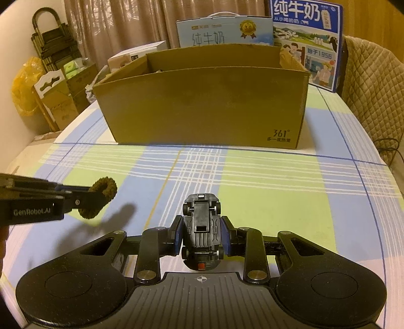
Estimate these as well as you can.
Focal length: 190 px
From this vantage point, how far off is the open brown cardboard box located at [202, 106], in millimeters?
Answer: 258 millimeters
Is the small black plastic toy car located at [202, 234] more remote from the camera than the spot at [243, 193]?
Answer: no
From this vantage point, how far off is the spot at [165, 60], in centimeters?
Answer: 40.1 centimeters
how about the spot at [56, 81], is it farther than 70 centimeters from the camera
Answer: yes
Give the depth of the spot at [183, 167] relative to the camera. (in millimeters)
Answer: 282 millimeters
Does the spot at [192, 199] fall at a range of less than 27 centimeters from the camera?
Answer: yes
